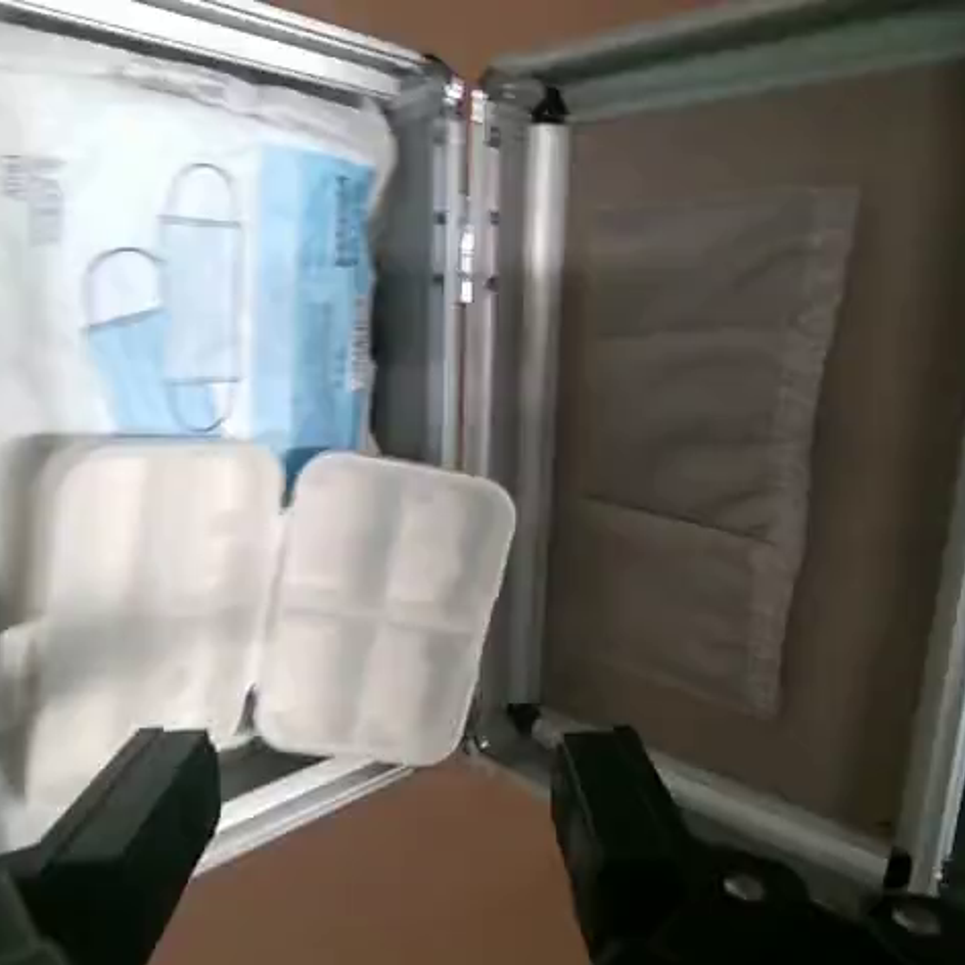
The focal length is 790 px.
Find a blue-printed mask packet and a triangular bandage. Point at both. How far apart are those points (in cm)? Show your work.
Blue-printed mask packet: pixel (219, 266), depth ≈ 23.3 cm
Triangular bandage: pixel (690, 440), depth ≈ 25.3 cm
Gap in the image plane ≈ 15.3 cm
Depth gap = 25.3 - 23.3 = 2.0 cm
Straight-line distance = √(gap in the image plane² + depth gap²) = √(15.3² + 2.0²) = 15.4 cm
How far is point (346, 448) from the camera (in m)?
0.282
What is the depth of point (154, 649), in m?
0.232
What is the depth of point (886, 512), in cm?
21.8
